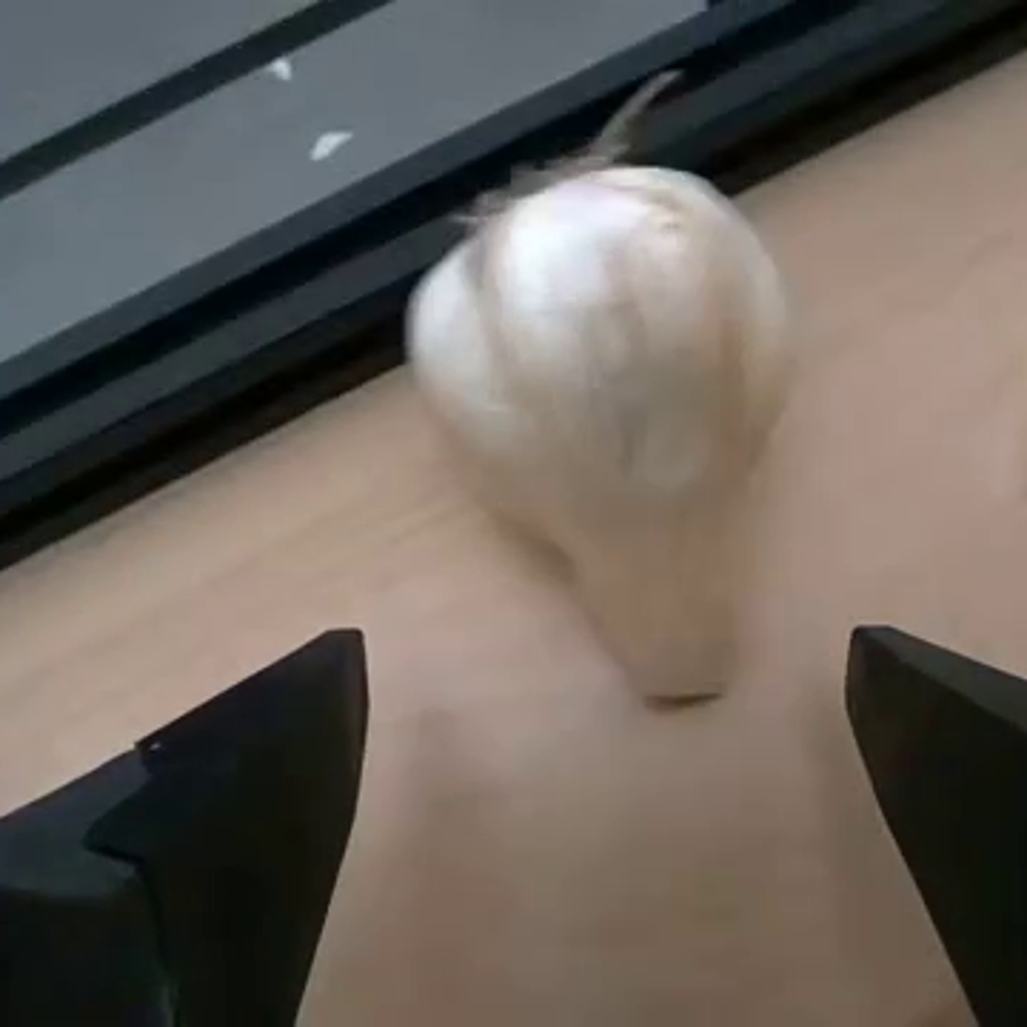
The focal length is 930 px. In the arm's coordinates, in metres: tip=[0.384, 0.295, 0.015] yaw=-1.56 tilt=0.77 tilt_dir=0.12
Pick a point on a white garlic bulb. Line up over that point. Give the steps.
White garlic bulb: pixel (597, 315)
Going straight down, the gripper lands at: (606, 710)
Error right in the picture ≈ 0.000 m
Error up in the picture ≈ 0.032 m
Picture right, in the arm's axes = (cos(yaw), sin(yaw)) = (cos(-1.56), sin(-1.56)) = (0.011, -1.000)
Picture up, in the arm's axes = (-sin(yaw), cos(yaw)) = (1.000, 0.011)
Move = error right × picture right + error up × picture up = 0.000 × (0.011, -1.000) + 0.032 × (1.000, 0.011) = (0.032, 0.000) m
Target = tip + move = (0.384, 0.295) + (0.032, 0.000) = (0.416, 0.295) m
Length of the move = √(0.032² + 0.000²) = 0.032 m
Lined up before moving (within 0.02 m)? 0.032 ≥ 0.02, so no
